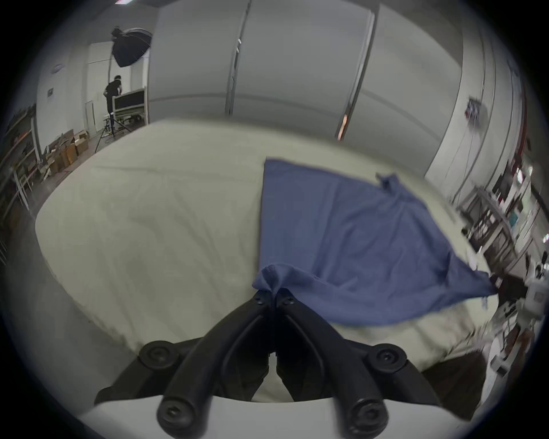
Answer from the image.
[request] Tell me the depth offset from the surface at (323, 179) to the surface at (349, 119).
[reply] 759 mm
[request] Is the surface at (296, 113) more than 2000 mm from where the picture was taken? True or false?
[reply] false
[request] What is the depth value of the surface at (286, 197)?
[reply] 314 mm
